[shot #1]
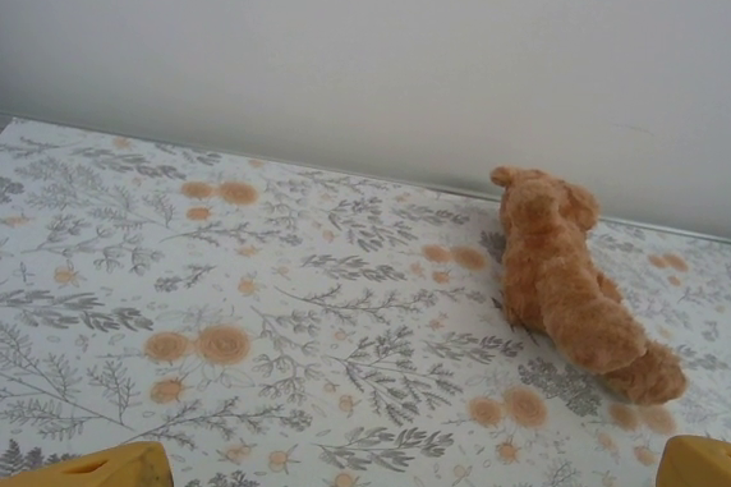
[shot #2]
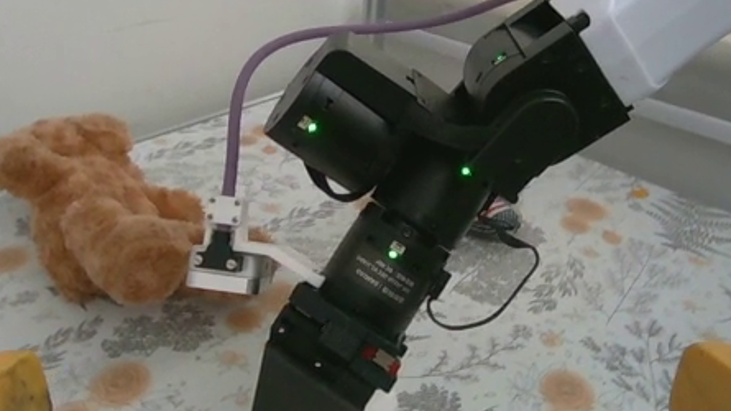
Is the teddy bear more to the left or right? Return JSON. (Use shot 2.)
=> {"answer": "left"}
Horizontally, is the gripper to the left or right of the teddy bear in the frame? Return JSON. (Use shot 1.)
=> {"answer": "left"}
